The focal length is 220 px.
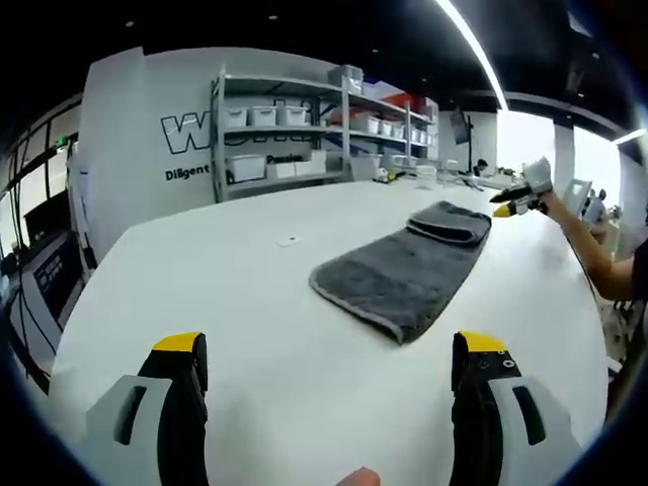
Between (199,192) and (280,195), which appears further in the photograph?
(199,192)

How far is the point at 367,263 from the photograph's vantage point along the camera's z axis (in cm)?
31.3

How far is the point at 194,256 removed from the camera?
35.6 cm

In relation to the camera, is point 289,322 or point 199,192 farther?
point 199,192

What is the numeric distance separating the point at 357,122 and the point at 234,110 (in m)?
1.841

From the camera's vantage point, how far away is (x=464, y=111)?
4.301 meters

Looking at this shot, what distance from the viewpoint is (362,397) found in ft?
0.420

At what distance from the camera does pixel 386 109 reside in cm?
310.3

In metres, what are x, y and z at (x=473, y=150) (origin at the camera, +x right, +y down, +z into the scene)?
(3.937, -2.503, 4.465)

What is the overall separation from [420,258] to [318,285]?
0.173 metres

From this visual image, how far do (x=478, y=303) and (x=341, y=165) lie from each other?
9.250ft

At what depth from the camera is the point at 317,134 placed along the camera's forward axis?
275.4 centimetres

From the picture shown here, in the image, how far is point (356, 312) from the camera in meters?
0.214

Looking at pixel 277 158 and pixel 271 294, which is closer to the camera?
pixel 271 294

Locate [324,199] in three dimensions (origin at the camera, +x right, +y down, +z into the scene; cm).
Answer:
(-1.5, -15.9, 79.3)

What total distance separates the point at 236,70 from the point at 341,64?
1.821 metres

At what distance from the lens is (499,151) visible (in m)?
3.885
